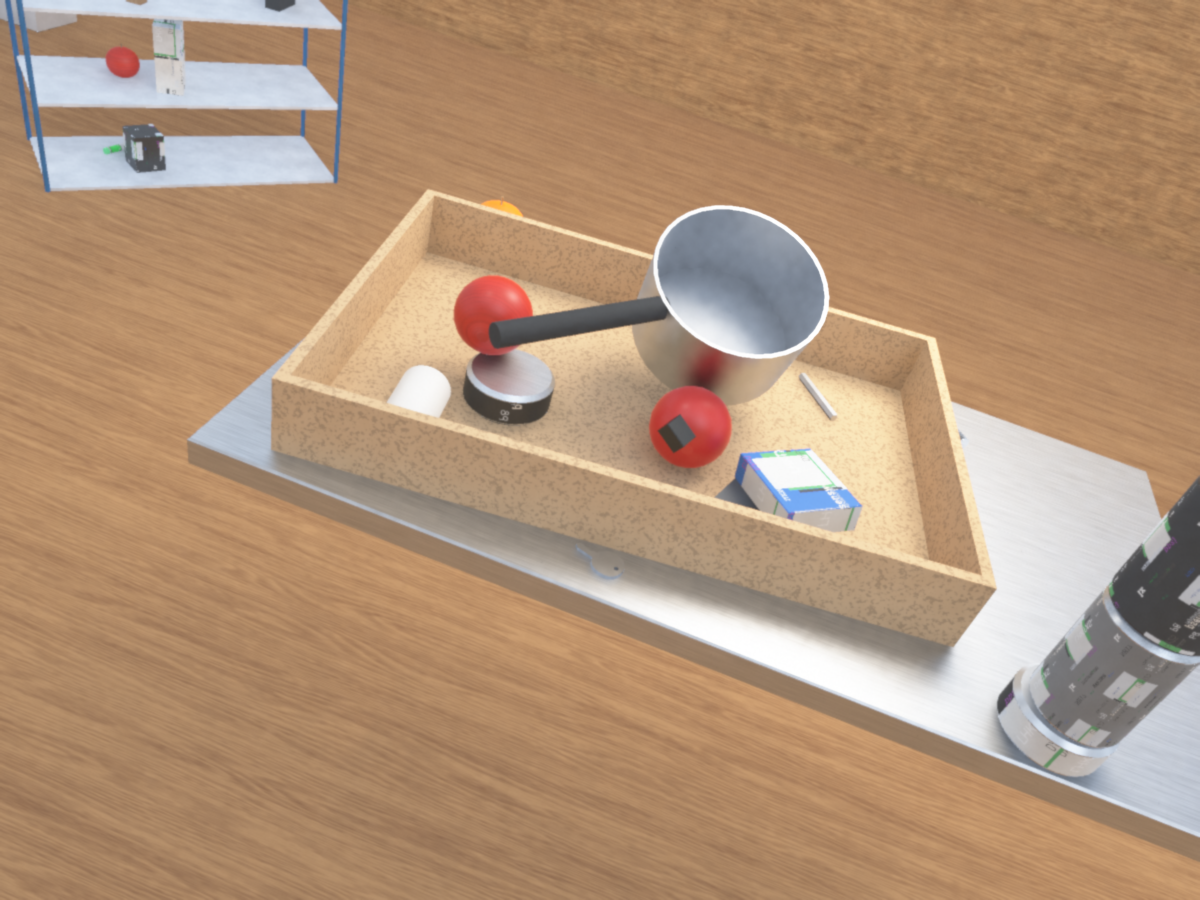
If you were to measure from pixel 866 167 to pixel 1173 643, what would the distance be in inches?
136.64

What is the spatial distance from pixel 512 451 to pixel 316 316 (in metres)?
1.509

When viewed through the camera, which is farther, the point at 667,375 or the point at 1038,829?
the point at 1038,829

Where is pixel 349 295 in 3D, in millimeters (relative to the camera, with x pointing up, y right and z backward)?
(141, -229, -844)

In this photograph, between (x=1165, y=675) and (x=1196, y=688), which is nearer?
(x=1165, y=675)

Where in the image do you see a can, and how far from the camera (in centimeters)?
[508,387], 85.5 centimeters

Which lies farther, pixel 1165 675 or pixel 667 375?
pixel 667 375

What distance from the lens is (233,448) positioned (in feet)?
2.515

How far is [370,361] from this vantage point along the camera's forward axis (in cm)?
89.5

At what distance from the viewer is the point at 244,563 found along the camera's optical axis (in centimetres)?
151.9

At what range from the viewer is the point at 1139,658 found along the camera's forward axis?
626 mm

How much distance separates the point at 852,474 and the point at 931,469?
0.250 ft

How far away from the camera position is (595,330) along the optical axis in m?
0.795

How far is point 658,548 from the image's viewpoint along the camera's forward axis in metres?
0.771

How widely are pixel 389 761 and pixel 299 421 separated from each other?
731 millimetres

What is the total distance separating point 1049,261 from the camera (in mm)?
3440

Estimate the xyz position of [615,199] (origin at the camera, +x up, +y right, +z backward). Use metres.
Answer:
(0.804, 0.050, -2.964)

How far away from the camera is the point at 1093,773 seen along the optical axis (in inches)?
28.07
